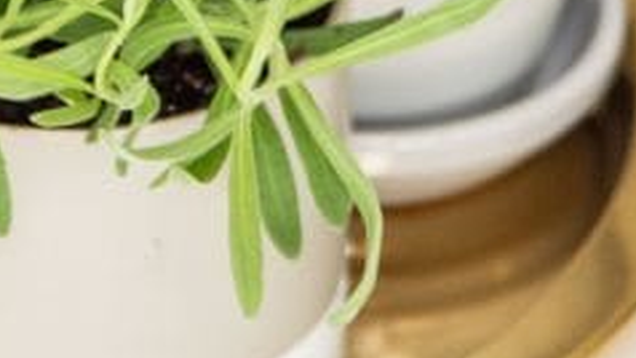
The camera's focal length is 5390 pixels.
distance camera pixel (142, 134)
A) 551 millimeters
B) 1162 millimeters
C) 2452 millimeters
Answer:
B
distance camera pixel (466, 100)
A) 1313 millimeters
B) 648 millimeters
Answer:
A
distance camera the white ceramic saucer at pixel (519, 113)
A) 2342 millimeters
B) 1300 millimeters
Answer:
B
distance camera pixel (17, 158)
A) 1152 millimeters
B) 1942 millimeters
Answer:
A
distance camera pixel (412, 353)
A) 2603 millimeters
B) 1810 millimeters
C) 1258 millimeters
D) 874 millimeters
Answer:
C
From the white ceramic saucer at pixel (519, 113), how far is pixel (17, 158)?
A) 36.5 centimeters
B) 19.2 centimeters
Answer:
B
